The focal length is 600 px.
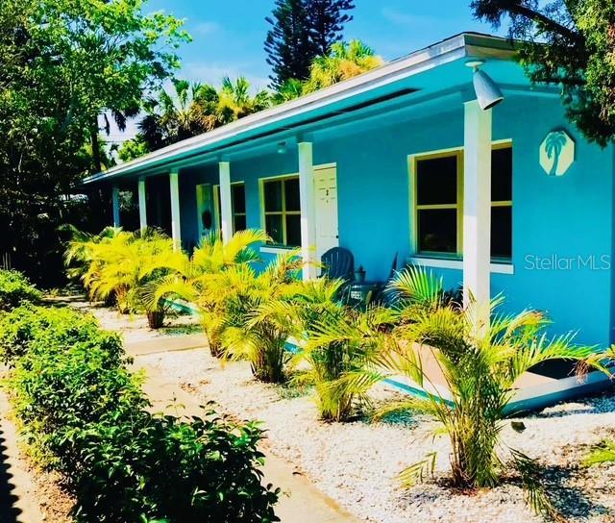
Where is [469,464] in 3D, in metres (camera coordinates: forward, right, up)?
(3.62, 0.98, -1.23)

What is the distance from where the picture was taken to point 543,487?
11.7 feet

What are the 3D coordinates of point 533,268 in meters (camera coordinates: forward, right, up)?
(6.68, 2.53, -0.08)

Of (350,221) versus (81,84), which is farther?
(81,84)

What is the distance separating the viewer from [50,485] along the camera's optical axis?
395 centimetres

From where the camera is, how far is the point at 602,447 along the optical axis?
406cm

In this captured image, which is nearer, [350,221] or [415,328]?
[415,328]

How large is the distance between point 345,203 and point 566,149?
435 centimetres

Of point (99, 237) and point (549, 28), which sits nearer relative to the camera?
point (549, 28)

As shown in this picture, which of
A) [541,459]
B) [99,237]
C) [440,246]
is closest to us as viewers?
[541,459]

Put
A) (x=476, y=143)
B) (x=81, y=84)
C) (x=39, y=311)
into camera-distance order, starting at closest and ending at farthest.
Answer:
(x=476, y=143) < (x=39, y=311) < (x=81, y=84)

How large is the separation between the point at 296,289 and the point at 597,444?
278 centimetres

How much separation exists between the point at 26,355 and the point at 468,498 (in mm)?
3793

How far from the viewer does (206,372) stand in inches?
264

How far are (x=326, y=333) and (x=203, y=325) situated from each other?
302 centimetres

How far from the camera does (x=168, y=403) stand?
18.3ft

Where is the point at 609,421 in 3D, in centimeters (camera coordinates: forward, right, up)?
(458, 232, -123)

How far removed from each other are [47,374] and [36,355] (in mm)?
842

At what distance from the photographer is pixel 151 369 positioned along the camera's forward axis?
273 inches

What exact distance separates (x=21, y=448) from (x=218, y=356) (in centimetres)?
289

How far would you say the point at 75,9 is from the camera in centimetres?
1741

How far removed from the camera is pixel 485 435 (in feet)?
11.6

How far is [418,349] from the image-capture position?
3.89 metres
